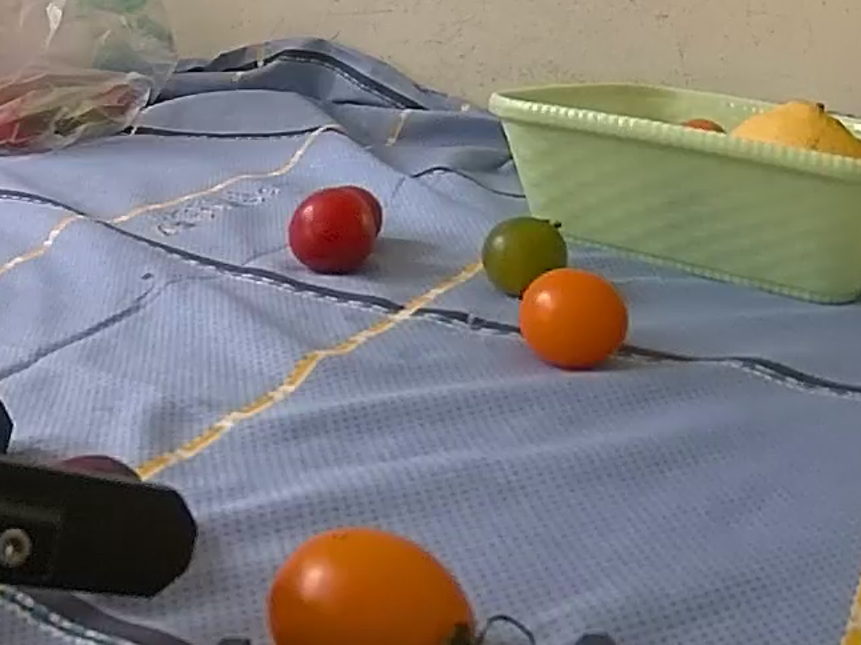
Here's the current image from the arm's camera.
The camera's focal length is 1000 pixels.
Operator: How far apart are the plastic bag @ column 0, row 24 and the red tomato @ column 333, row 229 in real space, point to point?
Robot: 35 cm
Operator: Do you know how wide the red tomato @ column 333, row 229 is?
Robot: 3 cm
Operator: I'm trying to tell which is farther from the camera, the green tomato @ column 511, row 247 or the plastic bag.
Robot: The plastic bag
